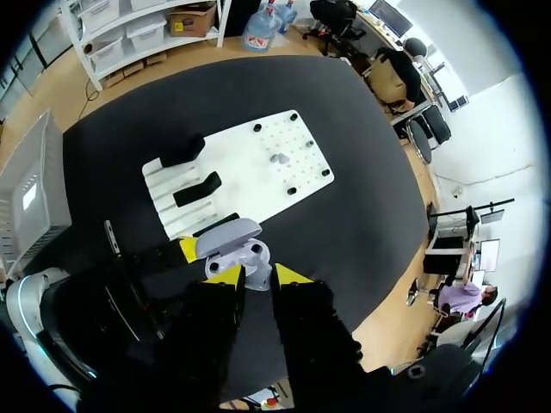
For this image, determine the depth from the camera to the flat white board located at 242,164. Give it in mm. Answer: 277 mm
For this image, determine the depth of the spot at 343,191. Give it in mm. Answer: 334 mm
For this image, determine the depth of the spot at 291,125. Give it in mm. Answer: 316 mm
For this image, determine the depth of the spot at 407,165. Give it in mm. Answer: 442 mm
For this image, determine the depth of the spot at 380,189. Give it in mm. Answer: 373 mm
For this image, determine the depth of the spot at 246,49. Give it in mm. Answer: 1259 mm
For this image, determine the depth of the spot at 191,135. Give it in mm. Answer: 267 mm
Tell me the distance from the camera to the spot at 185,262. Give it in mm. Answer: 119 mm
